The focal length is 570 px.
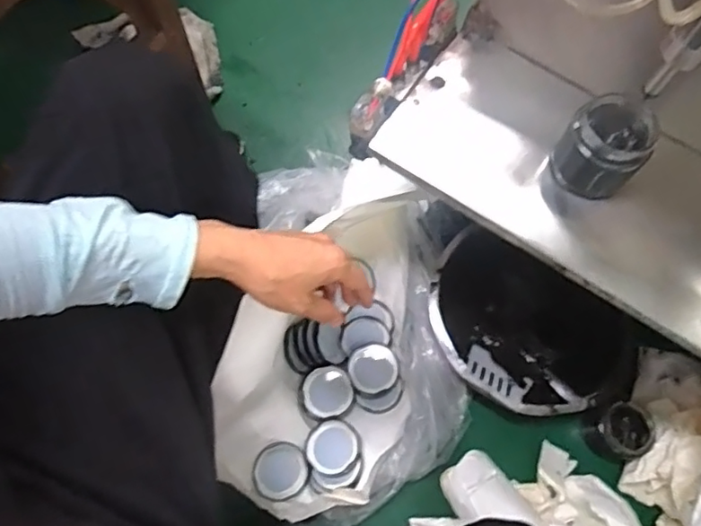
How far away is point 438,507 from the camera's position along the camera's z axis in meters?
0.69

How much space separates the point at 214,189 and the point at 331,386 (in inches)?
14.10

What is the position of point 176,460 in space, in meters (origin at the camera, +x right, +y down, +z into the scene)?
(-0.143, 0.162, 0.472)

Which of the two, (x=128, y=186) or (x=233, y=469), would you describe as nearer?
(x=128, y=186)

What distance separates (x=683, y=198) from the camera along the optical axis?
20.57 inches

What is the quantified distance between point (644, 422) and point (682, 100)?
0.40 m

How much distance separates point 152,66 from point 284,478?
1.582 feet

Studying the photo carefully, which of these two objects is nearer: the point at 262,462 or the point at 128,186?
the point at 128,186

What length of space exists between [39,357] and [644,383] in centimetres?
68.5

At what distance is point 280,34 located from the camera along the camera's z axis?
37.21 inches

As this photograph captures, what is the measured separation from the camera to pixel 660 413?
2.262 ft

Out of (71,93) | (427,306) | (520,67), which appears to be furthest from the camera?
(427,306)

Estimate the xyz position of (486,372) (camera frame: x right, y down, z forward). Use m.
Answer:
(0.164, 0.132, 0.696)

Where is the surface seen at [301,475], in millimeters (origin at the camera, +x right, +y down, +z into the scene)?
(-58, 252, 680)

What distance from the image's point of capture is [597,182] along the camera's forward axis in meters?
0.50

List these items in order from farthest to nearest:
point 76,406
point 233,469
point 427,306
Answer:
point 427,306, point 233,469, point 76,406

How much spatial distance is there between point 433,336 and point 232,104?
479mm

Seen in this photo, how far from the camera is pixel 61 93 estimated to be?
0.40 metres

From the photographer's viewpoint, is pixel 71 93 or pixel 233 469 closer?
pixel 71 93

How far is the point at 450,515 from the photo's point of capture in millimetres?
679

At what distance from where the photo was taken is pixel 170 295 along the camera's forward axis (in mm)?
377

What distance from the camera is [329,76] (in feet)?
3.06

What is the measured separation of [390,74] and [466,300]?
35.9 cm
